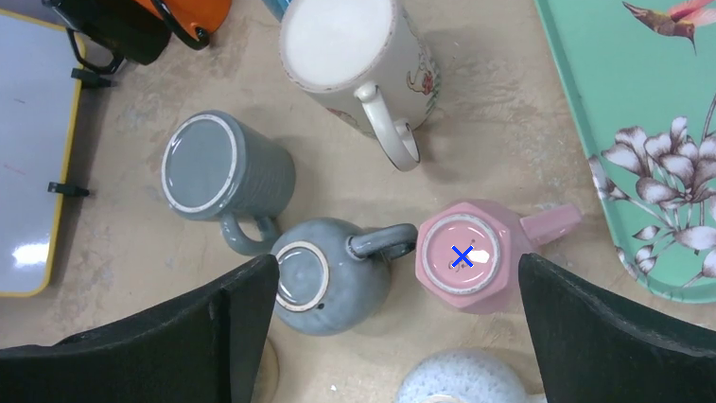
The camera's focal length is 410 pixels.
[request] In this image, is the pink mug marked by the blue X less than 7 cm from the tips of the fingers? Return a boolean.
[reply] False
